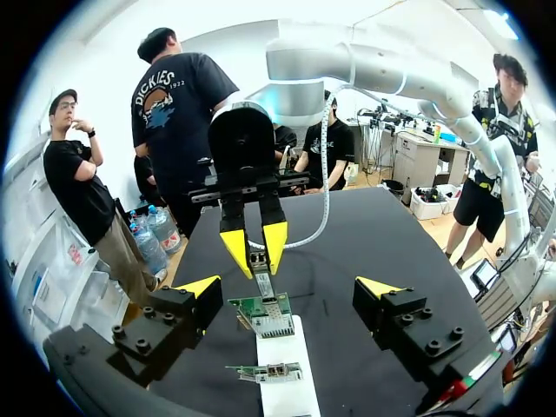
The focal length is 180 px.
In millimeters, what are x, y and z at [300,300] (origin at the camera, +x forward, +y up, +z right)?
(318, -166, 25)

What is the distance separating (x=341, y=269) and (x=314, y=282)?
0.067 metres

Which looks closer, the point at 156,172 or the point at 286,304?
the point at 286,304

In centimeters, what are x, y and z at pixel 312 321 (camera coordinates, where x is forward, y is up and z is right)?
(27.9, -19.1, 4.5)

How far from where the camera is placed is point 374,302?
0.074 m

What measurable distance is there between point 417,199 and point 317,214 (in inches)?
61.51

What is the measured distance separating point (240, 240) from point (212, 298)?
98 millimetres

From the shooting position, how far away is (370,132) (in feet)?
7.090

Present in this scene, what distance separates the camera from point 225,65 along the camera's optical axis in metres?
1.952

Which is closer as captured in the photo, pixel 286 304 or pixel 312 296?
pixel 286 304

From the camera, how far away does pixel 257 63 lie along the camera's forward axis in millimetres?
1992

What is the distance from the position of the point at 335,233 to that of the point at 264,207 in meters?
0.297

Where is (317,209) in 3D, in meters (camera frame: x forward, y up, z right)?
(0.551, 0.008, 0.093)

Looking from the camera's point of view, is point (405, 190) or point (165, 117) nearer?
point (165, 117)

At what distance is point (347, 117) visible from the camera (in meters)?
2.327

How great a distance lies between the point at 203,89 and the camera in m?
0.478

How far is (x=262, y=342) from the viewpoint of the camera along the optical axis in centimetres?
24.6

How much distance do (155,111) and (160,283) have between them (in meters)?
1.385

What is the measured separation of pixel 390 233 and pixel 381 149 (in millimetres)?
2241

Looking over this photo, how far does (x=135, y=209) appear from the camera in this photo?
4.533 feet

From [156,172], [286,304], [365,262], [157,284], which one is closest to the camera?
[286,304]

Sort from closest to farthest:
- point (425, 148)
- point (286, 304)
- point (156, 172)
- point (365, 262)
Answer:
1. point (286, 304)
2. point (365, 262)
3. point (156, 172)
4. point (425, 148)

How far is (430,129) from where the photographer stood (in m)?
1.916
